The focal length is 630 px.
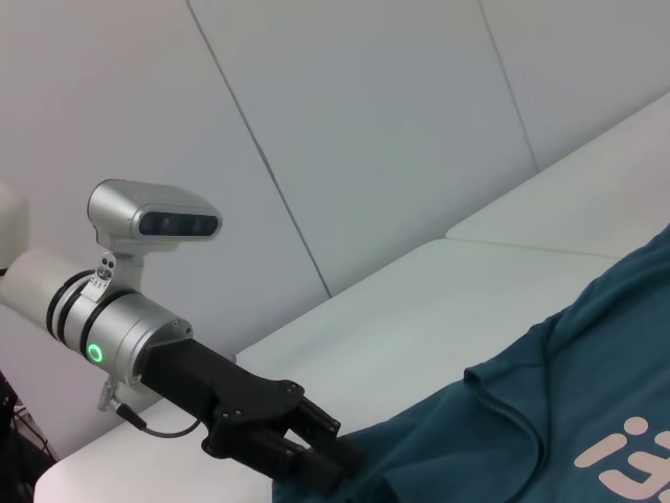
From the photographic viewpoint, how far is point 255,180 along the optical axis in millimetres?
809

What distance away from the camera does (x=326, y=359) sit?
681mm

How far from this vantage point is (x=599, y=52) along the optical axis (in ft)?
3.233

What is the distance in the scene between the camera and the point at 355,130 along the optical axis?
0.850m

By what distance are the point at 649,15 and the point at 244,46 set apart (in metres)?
0.663

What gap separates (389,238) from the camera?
0.900m

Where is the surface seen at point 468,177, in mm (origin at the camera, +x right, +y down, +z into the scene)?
(187, -113, 932)

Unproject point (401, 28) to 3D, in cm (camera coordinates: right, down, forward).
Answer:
(8.1, -30.1, 85.0)

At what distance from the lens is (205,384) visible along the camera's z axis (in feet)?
1.397

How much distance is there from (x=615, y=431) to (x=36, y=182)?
0.623 m

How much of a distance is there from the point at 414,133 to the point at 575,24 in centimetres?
31.3

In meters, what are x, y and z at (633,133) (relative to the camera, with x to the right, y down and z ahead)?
(0.426, -0.177, 0.932)

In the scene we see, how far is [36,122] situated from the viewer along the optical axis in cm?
69.7

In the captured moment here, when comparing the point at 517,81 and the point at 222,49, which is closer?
the point at 222,49

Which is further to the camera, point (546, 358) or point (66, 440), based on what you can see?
point (66, 440)

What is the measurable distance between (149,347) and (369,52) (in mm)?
542

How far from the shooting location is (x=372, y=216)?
883 millimetres

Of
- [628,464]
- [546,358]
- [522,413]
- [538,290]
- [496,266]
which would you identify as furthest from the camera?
[496,266]

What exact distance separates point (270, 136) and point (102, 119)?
199mm

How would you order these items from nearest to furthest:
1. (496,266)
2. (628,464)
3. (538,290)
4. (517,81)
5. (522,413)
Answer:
(628,464), (522,413), (538,290), (496,266), (517,81)

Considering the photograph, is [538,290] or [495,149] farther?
[495,149]

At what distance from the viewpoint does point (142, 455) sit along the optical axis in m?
0.660

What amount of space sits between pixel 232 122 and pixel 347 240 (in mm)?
222
